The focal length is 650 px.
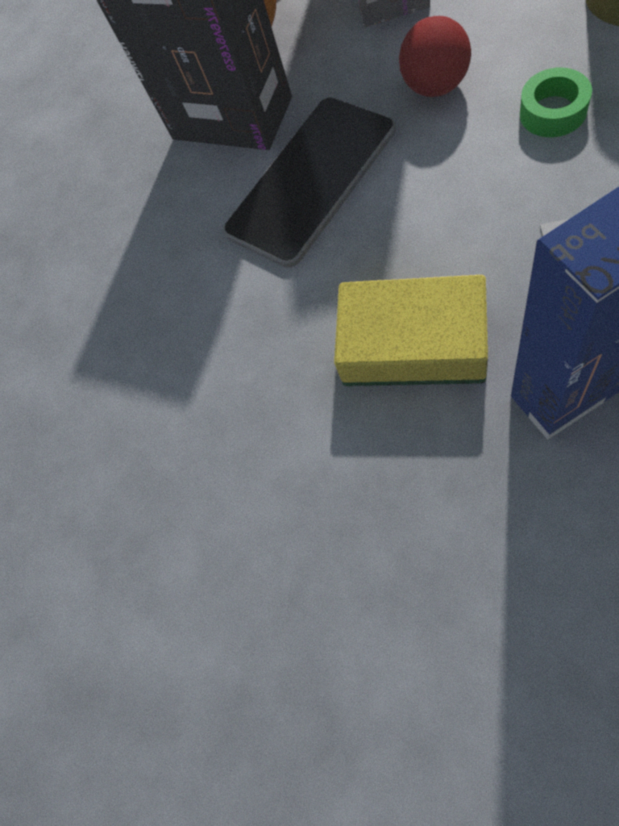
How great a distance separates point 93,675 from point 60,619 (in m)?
0.05

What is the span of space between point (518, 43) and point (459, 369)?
1.027ft

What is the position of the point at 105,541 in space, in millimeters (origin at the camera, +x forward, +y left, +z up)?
(458, 143, -91)

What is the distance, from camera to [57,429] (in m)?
0.50

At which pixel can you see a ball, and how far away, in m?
(434, 56), 0.493 m

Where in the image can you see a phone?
(309, 181)

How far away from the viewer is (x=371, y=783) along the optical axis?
36.8 cm

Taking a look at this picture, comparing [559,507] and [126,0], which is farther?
[126,0]

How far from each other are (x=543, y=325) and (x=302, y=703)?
0.848ft

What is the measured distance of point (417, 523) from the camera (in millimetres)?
415

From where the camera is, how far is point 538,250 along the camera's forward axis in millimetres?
280

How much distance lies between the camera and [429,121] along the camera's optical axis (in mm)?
532

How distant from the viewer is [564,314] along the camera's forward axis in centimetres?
29.4

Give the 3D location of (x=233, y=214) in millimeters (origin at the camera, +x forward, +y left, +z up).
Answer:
(530, 62, 162)

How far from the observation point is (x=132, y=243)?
1.816ft

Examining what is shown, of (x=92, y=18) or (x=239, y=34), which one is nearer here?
(x=239, y=34)

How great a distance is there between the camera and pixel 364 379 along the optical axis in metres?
0.45

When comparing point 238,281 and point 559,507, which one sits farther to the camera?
point 238,281

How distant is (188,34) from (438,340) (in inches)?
11.28
